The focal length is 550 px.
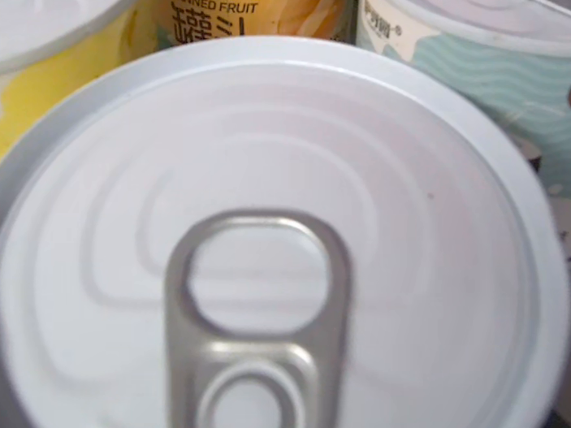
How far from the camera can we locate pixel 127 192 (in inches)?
2.97

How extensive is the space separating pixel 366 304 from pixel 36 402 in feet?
0.127

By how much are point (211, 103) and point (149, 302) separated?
3.3 cm

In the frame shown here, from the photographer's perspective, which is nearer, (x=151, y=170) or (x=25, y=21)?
(x=151, y=170)

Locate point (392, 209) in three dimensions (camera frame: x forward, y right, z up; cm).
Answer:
(7.2, 1.4, 0.1)

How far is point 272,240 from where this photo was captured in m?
0.070

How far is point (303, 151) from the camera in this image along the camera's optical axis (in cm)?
7.9

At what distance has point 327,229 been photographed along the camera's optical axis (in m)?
0.070

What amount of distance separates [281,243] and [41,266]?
3.1cm

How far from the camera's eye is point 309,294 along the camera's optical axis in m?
0.065

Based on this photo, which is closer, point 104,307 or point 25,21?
point 104,307

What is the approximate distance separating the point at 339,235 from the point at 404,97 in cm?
2.9

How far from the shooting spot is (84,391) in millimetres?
65

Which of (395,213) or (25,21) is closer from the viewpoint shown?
(395,213)

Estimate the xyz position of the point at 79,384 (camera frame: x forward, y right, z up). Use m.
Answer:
(0.065, -0.023, -0.017)

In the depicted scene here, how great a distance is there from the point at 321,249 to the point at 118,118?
0.039m

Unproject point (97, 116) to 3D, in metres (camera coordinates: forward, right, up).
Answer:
(0.084, -0.030, 0.015)

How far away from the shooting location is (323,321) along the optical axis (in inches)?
2.49

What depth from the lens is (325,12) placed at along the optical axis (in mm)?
162

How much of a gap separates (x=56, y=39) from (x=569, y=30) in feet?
0.316

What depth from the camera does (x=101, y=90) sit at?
0.285ft
